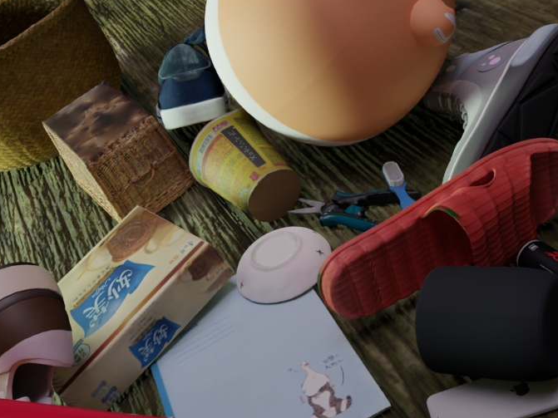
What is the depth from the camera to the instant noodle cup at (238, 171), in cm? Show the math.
Edges: (205, 125), (280, 218)
Actual size across the line of sight ≈ 13.7 cm
Apparent size = √((280 - 205)² + (218 - 125)²) = 119 px
Focal length ≈ 760 px
Distance from the camera = focal length · actual size / apparent size = 760 · 13.7 / 119 = 87.5 cm
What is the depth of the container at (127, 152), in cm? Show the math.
Edges: (77, 98), (158, 211)
Actual size across the line of sight ≈ 18.3 cm
Apparent size = √((158 - 77)² + (211 - 98)²) = 139 px
Distance from the camera = focal length · actual size / apparent size = 760 · 18.3 / 139 = 100.1 cm
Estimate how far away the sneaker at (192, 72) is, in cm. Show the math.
Edges: (177, 44), (203, 122)
Actual size across the line of sight ≈ 10.8 cm
Apparent size = √((203 - 177)² + (122 - 44)²) = 82 px
Distance from the camera = focal length · actual size / apparent size = 760 · 10.8 / 82 = 100.1 cm
